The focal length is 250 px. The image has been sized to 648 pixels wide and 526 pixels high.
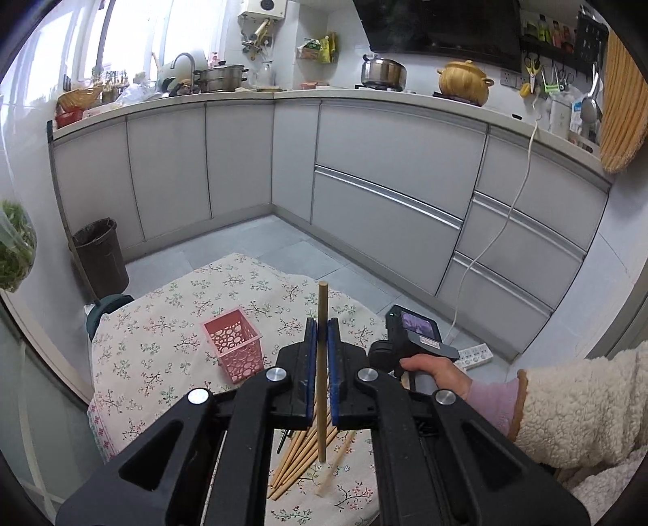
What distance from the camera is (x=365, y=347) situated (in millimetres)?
477

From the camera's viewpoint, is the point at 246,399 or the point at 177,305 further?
the point at 177,305

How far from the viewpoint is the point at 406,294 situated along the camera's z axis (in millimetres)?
1042

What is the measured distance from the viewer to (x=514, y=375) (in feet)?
2.037

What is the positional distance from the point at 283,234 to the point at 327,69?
4.220ft

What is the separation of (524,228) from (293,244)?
106.7 cm

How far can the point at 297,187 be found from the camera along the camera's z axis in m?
1.295

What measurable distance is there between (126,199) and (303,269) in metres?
0.945

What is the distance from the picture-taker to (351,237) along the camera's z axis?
3.748ft

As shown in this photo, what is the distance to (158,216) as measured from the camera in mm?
1055

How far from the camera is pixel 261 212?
1.530m

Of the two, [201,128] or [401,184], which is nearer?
[401,184]

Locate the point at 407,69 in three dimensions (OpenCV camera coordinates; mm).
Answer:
(480, -1124, 1043)

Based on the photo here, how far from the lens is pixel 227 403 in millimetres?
66

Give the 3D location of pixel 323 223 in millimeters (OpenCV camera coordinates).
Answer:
(-1, -207, 1247)

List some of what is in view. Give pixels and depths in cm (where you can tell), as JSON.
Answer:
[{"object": "white power strip", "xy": [474, 356], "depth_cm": 73.1}, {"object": "grey cabinets", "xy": [389, 178], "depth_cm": 87.3}, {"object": "pink basket", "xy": [235, 344]}, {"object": "flowered cloth", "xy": [162, 344], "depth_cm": 41.1}, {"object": "dark bin", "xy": [99, 255]}, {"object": "loose wooden chopsticks", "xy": [300, 457], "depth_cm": 28.5}]

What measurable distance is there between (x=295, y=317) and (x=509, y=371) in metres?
0.824

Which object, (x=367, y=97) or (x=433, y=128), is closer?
(x=433, y=128)
